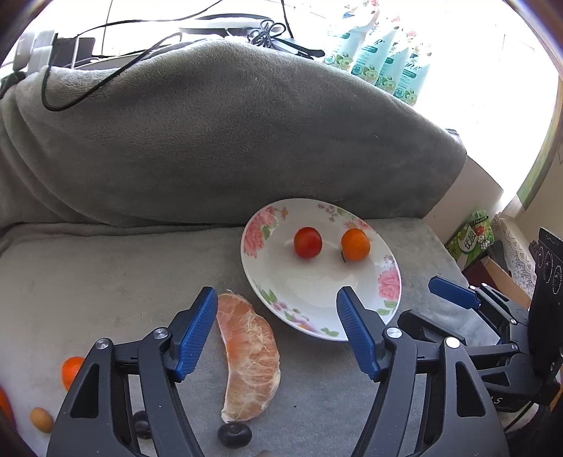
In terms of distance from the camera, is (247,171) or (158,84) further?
(247,171)

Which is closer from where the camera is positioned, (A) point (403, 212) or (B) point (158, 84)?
(B) point (158, 84)

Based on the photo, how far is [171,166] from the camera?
164 mm

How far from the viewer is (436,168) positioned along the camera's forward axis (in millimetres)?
280

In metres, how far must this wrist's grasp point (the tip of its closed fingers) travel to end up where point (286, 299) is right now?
0.058

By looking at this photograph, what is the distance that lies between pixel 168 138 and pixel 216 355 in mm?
175

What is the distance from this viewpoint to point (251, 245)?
0.204 m

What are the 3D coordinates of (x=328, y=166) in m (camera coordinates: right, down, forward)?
(0.058, -0.076, 0.235)

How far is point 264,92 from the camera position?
0.469 feet

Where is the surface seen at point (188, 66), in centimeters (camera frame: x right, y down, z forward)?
(-6.2, -11.6, 10.7)

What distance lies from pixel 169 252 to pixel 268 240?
4.14 inches

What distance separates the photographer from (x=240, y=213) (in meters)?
0.243

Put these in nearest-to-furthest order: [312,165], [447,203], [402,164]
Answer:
[312,165], [402,164], [447,203]

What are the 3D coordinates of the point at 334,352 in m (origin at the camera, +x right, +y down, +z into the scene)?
(0.052, 0.109, 0.171)

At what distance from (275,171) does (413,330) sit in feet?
0.619

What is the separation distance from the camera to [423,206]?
0.357 metres

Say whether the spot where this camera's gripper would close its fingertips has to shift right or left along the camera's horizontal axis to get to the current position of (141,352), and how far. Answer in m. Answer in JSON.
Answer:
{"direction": "left", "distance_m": 0.049}

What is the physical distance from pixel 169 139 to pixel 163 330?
137 millimetres

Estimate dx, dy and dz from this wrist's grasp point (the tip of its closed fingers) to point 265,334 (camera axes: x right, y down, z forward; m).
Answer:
(-0.008, 0.039, 0.016)

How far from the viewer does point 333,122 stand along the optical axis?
0.615 ft

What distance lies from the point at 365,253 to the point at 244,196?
0.474ft

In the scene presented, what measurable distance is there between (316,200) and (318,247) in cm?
7.1

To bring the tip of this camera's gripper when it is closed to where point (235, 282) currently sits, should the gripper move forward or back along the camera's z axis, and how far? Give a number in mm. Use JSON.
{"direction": "forward", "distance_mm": 70}

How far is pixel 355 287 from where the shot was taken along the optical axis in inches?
8.77

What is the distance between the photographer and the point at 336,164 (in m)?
0.234

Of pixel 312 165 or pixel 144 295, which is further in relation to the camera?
pixel 312 165

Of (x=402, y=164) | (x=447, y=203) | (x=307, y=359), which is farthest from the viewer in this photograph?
(x=447, y=203)
